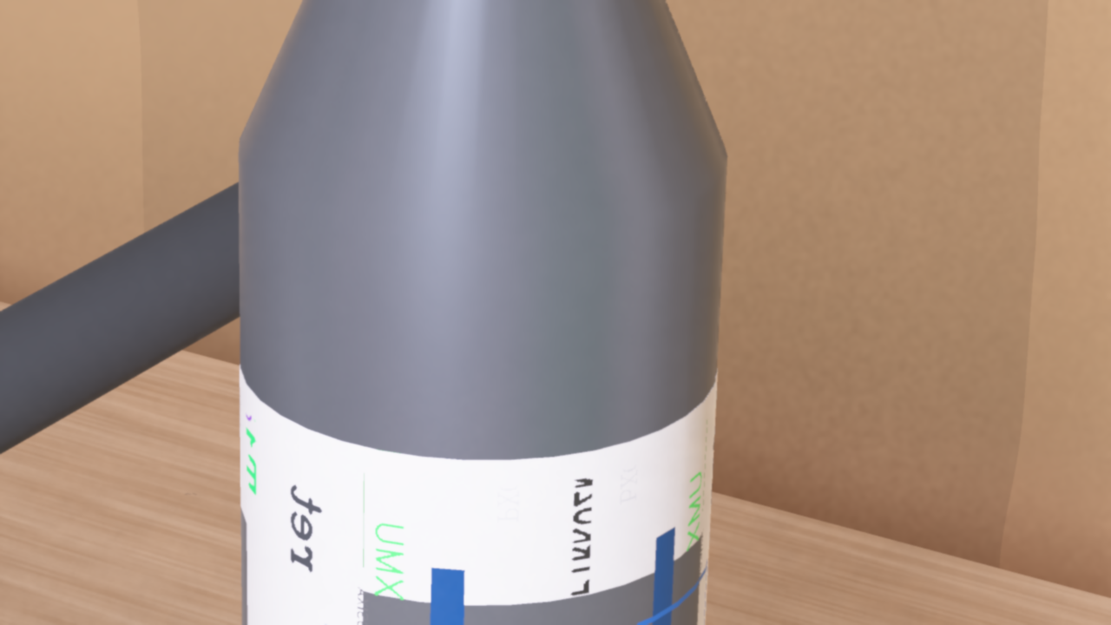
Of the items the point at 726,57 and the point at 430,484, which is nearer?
the point at 430,484

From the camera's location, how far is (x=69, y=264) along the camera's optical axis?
1.037 meters

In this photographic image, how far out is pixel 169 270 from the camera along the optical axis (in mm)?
614

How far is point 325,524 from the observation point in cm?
52.6

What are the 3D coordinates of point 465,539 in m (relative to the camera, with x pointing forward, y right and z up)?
(0.519, -0.014, -0.034)

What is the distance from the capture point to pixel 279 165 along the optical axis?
515mm

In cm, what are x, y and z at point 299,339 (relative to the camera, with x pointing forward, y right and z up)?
(51.8, -3.9, -0.4)

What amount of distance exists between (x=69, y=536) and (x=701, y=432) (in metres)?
0.319

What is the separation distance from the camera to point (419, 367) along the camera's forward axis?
1.670 ft

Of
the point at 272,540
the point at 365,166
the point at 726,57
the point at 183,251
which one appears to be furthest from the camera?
the point at 726,57

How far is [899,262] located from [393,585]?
388mm

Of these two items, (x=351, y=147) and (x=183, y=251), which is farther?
(x=183, y=251)

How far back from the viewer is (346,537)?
524 millimetres

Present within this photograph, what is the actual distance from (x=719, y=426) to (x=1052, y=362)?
0.102 m

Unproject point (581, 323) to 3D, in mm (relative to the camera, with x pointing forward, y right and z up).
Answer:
(509, 4, -2)

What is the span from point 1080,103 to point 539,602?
1.196ft

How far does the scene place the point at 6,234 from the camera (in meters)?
1.046

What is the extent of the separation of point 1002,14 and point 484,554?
372mm

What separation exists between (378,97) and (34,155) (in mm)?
542

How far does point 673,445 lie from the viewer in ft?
1.738

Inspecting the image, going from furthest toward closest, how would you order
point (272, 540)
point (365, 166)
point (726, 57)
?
point (726, 57), point (272, 540), point (365, 166)

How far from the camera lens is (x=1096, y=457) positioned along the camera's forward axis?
880mm

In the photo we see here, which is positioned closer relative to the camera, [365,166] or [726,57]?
[365,166]
